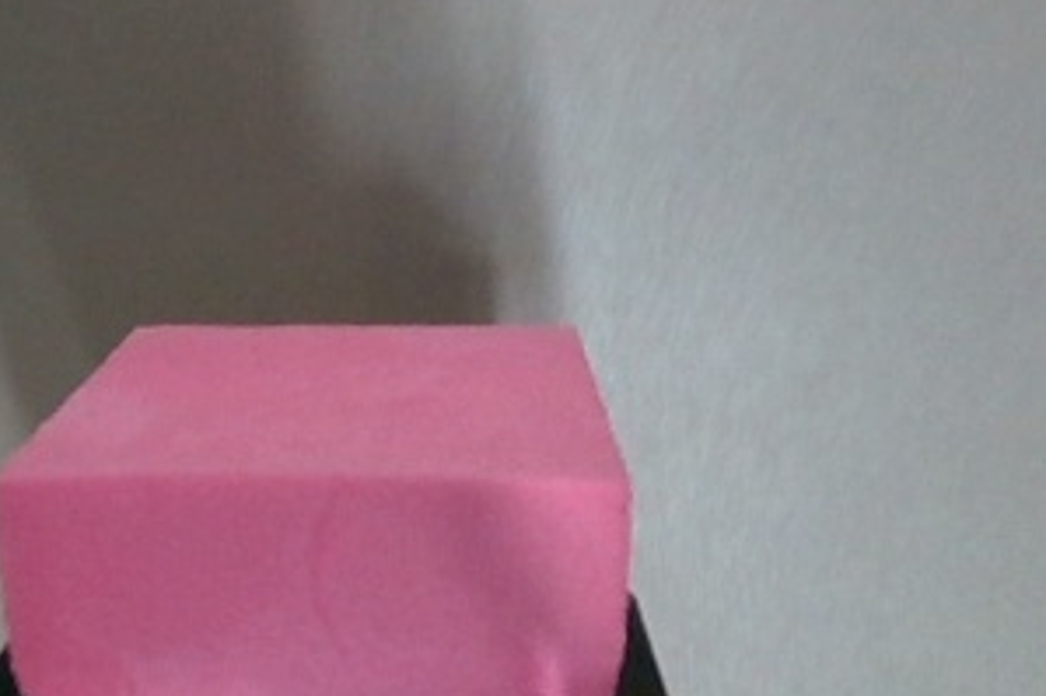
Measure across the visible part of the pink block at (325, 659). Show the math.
True size ≈ 5.6 cm
Endpoints: (15, 659), (617, 659)
Size in the image = 617 − 15 = 602 px
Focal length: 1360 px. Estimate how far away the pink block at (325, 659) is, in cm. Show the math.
Depth = focal length × true size ÷ size in the image = 1360 × 5.6 ÷ 602 = 12.7 cm
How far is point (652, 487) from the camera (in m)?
0.22
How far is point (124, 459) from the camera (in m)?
0.13
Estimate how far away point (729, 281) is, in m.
0.22
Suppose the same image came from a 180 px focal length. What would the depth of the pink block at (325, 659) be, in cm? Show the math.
Depth = focal length × true size ÷ size in the image = 180 × 5.6 ÷ 602 = 1.7 cm
